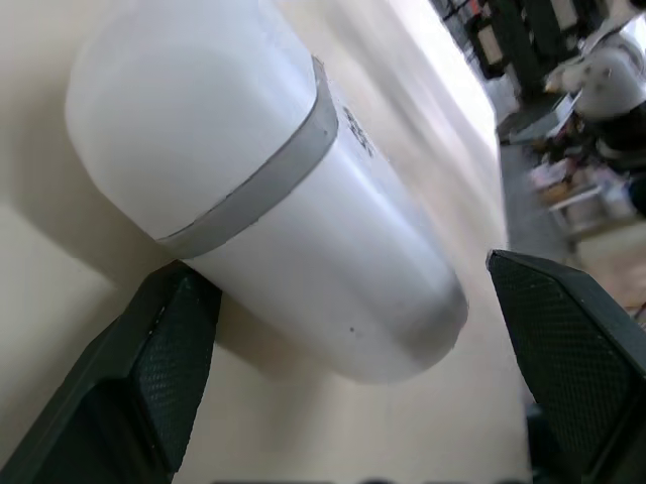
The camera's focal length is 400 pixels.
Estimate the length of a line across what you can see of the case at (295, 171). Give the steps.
Physical span: about 4.0 cm
Endpoints: (188, 261), (356, 121)
Apparent span = sqrt((356 - 188)^2 + (261 - 121)^2) = 219 px
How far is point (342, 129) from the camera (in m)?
0.069
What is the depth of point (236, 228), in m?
0.067
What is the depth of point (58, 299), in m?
0.070
